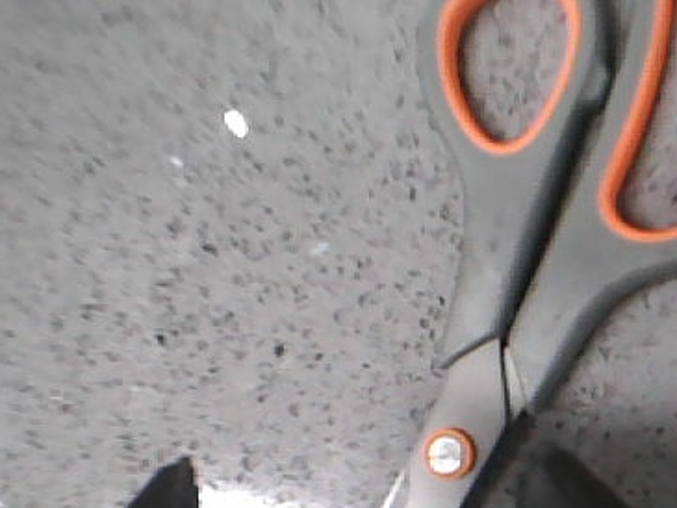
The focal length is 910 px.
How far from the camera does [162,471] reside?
0.107 m

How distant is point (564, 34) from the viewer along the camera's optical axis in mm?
198

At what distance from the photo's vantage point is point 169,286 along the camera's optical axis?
21.8 centimetres

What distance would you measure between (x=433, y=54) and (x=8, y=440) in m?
0.138

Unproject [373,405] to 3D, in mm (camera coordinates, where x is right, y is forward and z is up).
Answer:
(8, 195, -33)

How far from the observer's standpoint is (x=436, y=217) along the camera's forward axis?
0.654 ft

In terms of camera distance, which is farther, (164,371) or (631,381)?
(164,371)

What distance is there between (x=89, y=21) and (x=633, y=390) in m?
0.166

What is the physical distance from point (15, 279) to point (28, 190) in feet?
0.077

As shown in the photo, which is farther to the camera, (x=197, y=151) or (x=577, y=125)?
(x=197, y=151)

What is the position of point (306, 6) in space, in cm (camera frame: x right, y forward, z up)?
(-0.8, 22.2, 6.0)

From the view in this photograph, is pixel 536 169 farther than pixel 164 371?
No

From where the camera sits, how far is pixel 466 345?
0.608 feet

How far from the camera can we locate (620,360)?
18.0 cm

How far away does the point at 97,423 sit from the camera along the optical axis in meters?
0.218

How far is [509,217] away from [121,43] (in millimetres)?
116

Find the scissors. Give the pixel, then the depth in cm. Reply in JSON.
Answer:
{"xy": [546, 280], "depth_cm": 17.8}

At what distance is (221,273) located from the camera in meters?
0.214
